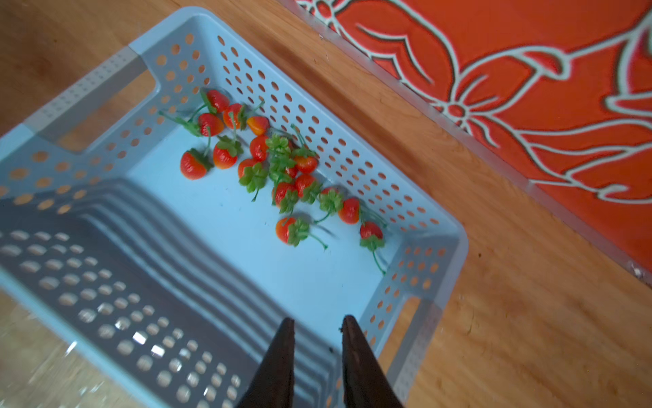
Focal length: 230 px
How far past the fingertips, in the pointing direction, is the strawberries seen at column 278, row 166? No need to be exact. -> about 16cm
how much do i slide the jaws over and up or down so they're lined up on the strawberries seen at column 278, row 166
No need to be exact. -> 4cm to the left, 1cm up
Horizontal alignment with the light blue basket seen at column 458, row 238 requires moving which way, left or right? -> right
